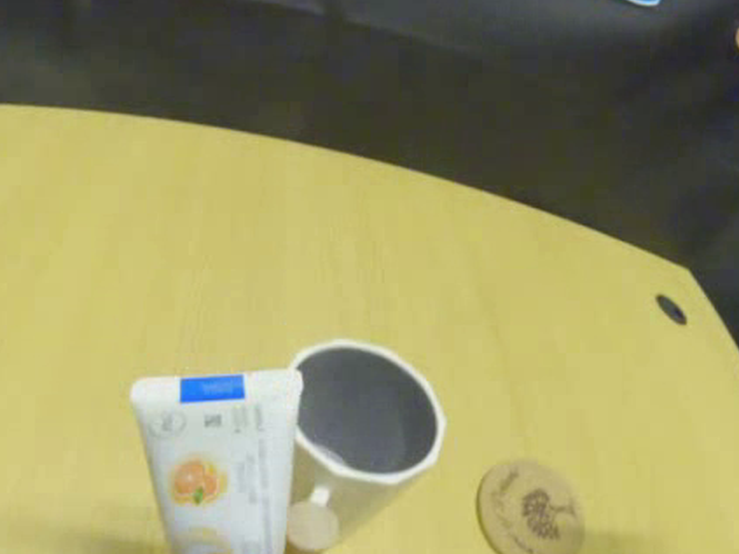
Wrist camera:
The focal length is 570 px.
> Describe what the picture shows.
A white tube with a blue mark, a white mug with a dark interior and a round wooden disc are on a light wooden table with a dark background behind it.
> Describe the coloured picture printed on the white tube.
an orange citrus fruit
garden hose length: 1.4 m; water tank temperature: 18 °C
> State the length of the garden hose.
The garden hose is 1.4 m long.
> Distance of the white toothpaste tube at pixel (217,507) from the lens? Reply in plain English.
About 0.101 m from the camera.
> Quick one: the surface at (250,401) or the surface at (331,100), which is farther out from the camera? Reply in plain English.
The surface at (331,100).
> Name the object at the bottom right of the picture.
round wooden disc
